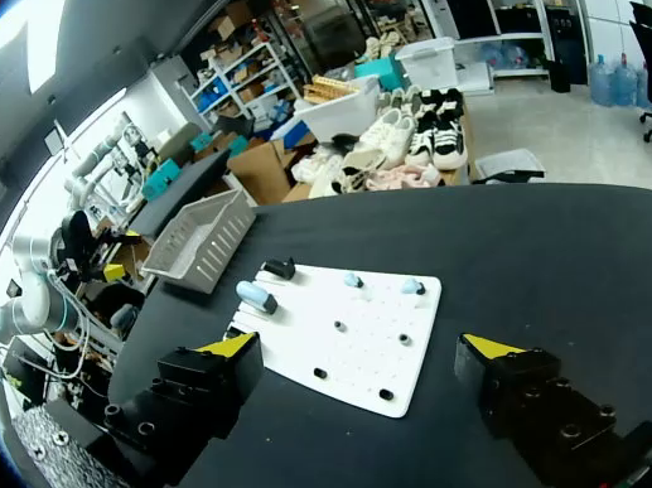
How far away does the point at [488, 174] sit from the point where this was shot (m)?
1.267 meters from the camera.

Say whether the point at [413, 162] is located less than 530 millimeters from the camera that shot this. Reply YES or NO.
NO

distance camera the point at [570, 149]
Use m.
Roughly 1.107 meters.

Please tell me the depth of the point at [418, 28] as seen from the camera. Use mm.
Roughly 3197 millimeters from the viewpoint.

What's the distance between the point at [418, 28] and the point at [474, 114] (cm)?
Estimated: 284.1 centimeters.

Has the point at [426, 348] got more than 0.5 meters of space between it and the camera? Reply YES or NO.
NO

